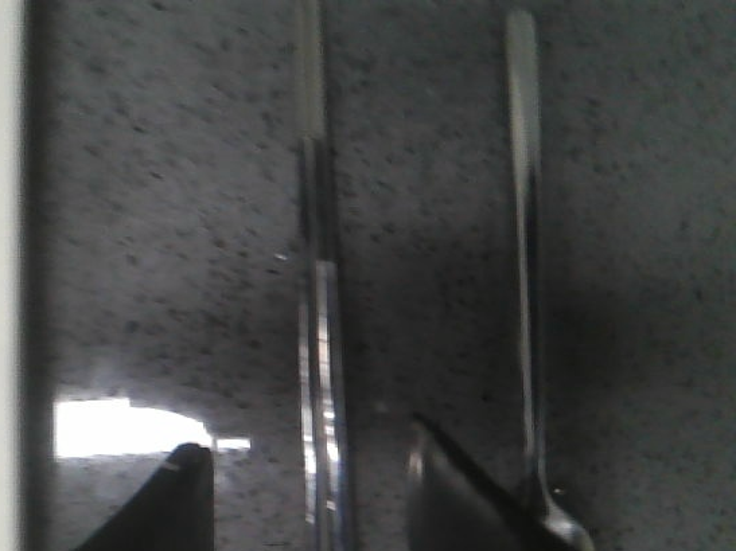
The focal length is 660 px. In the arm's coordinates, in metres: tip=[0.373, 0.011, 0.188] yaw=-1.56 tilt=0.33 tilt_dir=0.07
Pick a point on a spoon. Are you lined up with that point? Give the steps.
Spoon: pixel (522, 53)
Going straight down, the gripper lands at: (321, 411)
Gap right in the picture ~ 0.058 m
Gap up in the picture ~ 0.098 m
Picture right, in the arm's axes = (cos(yaw), sin(yaw)) = (cos(-1.56), sin(-1.56)) = (0.011, -1.000)
Picture up, in the arm's axes = (-sin(yaw), cos(yaw)) = (1.000, 0.011)
Move = gap right * picture right + gap up * picture up = 0.058 * (0.011, -1.000) + 0.098 * (1.000, 0.011) = (0.099, -0.057) m
New position = tip + move = (0.373, 0.011) + (0.099, -0.057) = (0.472, -0.046) m
Distance to move = sqrt(0.099**2 + (-0.057)**2) = 0.114 m
Lined up (within 0.02 m)? 0.114 >= 0.02, so no
